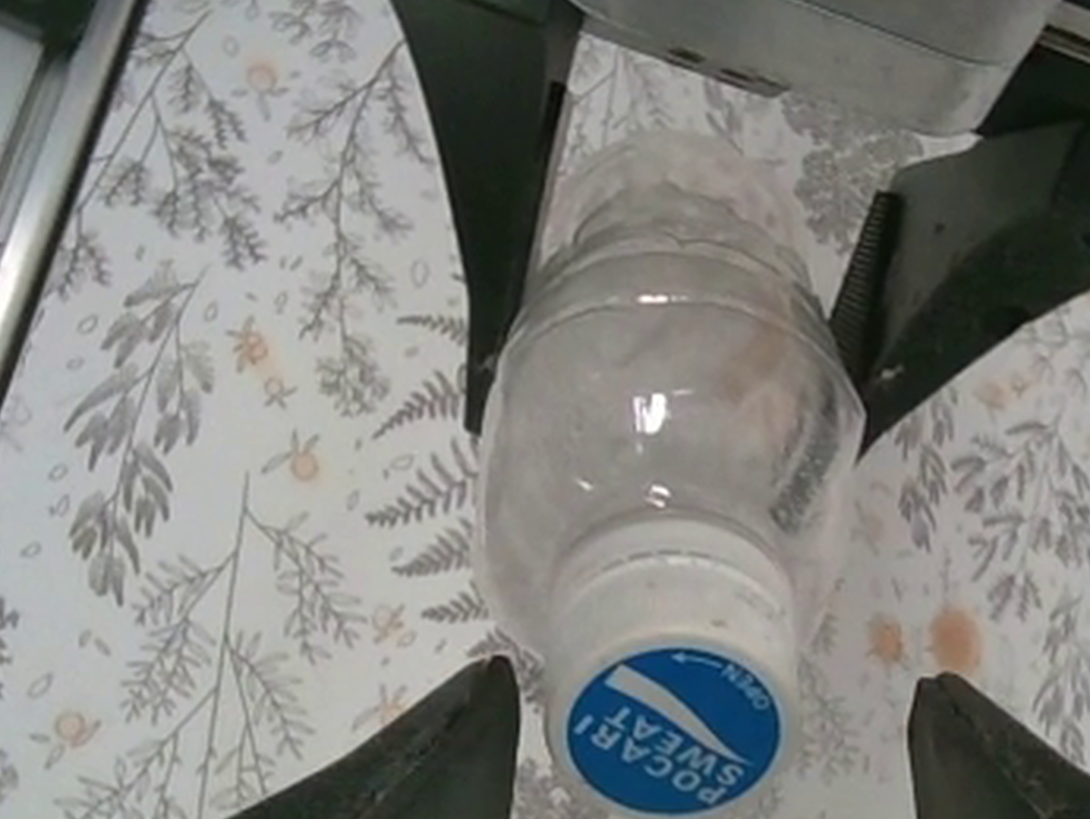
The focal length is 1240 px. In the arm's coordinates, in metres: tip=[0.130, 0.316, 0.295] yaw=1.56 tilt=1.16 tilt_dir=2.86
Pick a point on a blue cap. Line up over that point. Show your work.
Blue cap: at (672, 729)
Where the gripper would land: (709, 699)
Offset right in the image ≈ -0.007 m
Offset up in the image ≈ -0.004 m
Image right, in the arm's axes = (cos(yaw), sin(yaw)) = (cos(1.56), sin(1.56)) = (0.011, 1.000)
Image up, in the arm's axes = (-sin(yaw), cos(yaw)) = (-1.000, 0.011)
Move = offset right · image right + offset up · image up = -0.007 · (0.011, 1.000) + (-0.004) · (-1.000, 0.011) = (0.004, -0.007) m
Target = tip + move = (0.130, 0.316) + (0.004, -0.007) = (0.134, 0.309) m
Length of the move = √(0.004² + (-0.007)²) = 0.008 m
Already lined up (within 0.02 m)? 0.008 < 0.02, so yes
